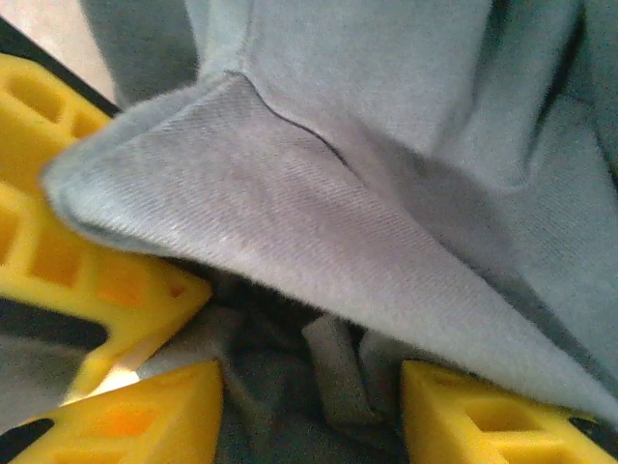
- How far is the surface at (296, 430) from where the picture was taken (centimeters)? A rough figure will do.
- About 9 cm from the camera.
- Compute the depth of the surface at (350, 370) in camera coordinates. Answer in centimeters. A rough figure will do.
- Estimated at 9 cm.
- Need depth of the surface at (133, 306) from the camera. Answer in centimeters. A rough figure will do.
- Somewhere near 7 cm.
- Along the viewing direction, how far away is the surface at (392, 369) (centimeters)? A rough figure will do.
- 9 cm, roughly.
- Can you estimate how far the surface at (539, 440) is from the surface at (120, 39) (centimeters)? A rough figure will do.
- I'd say 16 cm.
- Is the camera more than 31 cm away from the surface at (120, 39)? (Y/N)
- N
